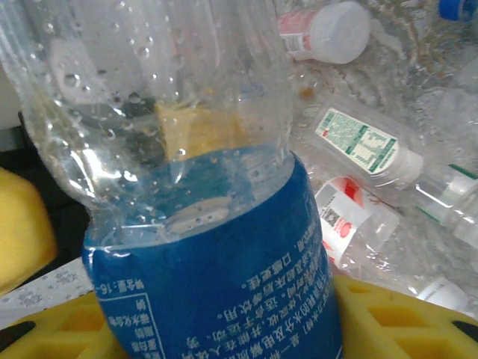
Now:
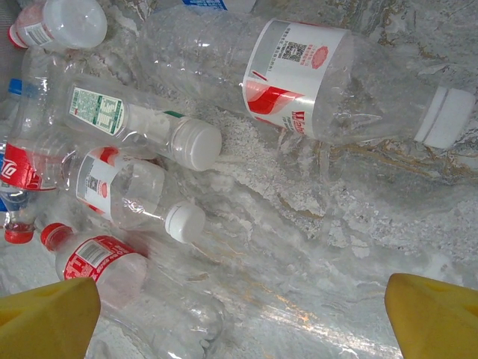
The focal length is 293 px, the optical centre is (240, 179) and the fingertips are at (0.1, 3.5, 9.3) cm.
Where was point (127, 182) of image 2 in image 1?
[374, 229]
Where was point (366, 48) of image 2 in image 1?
out of view
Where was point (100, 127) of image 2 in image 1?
[355, 159]
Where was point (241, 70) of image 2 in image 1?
out of view
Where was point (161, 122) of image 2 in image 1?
[449, 179]
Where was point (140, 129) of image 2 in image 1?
[410, 176]
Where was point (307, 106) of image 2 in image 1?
out of view
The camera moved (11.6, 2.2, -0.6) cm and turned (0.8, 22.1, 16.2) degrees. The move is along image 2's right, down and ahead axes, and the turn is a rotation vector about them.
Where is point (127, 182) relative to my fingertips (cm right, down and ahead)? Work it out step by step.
In image 1: (374, 229)
Lens distortion: small
Without the rotation = (374, 229) rotated by (-0.8, -22.1, -16.2) degrees = (262, 208)
Shift in x = 262 - 127 = 135 px
Pixels from centre = 262 - 240 = 22 px
Depth = (focal length * move right - pixels from centre * move ahead) / shift = (293 * 11.6 - 22 * (-0.6)) / 135 = (3398.8 - (-13.2)) / 135 = 3412 / 135 = 25.3 cm
Right of the camera = (x - centre x) * depth / focal length = (127 - 240) * 25.3 / 293 = -9.8 cm
Down from the camera = (y - centre y) * depth / focal length = (182 - 179) * 25.3 / 293 = 0.3 cm
Offset = (right, down, depth) - fingertips = (-9.8, 0.3, 25.3) - (0.1, 3.5, 9.3) = (-9.9, -3.2, 16.0) cm
Would closing now pinch that exact spot? no
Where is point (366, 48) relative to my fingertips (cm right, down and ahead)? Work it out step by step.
In image 1: out of view, so can't triangulate
Estimated depth: about 16.4 cm
Right of the camera: about 7.2 cm
Down from the camera: about -7.5 cm
Offset = (right, down, depth) - fingertips = (7.2, -7.5, 16.4) - (0.1, 3.5, 9.3) = (7.1, -11.0, 7.1) cm
Would closing now pinch that exact spot? no
